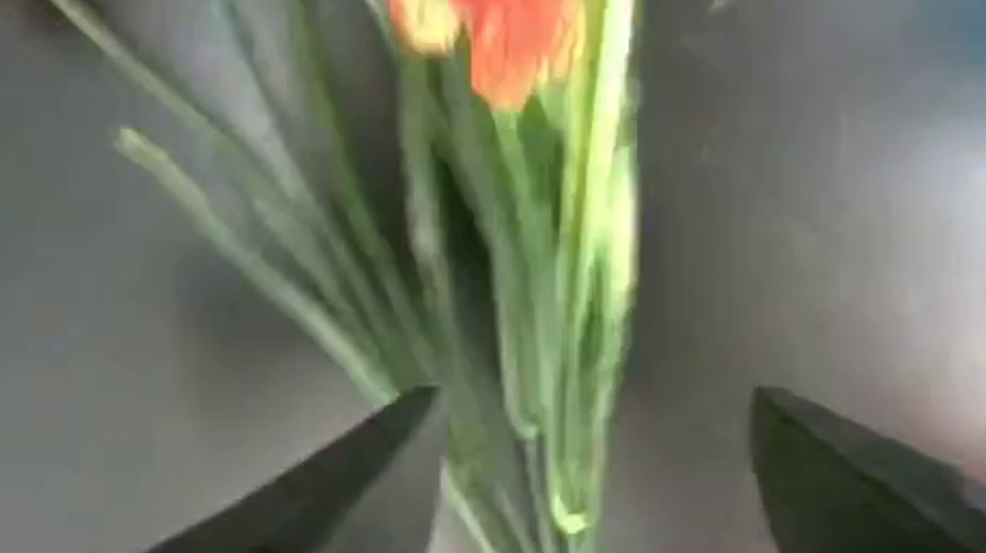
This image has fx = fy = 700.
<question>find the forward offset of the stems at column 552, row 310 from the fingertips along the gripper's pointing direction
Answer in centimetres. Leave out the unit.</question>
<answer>3.4</answer>
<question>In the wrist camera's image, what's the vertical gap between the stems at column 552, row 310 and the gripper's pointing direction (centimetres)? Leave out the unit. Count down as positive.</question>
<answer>-0.6</answer>
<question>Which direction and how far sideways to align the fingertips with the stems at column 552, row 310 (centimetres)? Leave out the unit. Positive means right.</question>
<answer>-1.0</answer>
